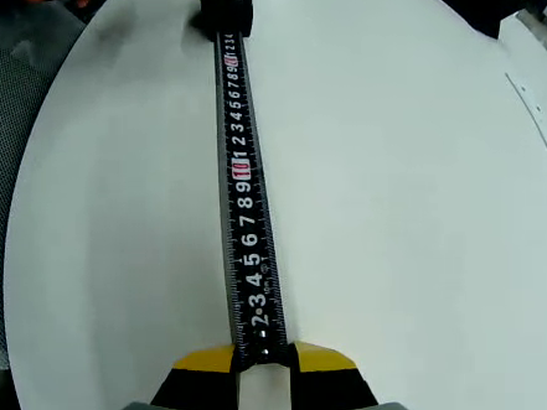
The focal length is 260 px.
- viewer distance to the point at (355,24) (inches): 9
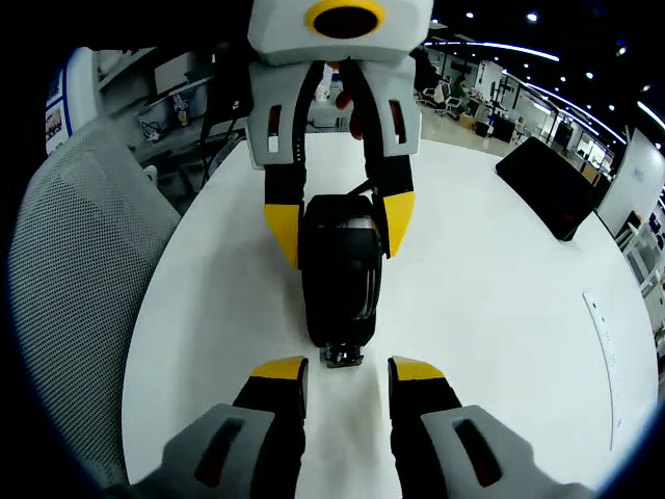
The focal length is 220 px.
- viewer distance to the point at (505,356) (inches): 5
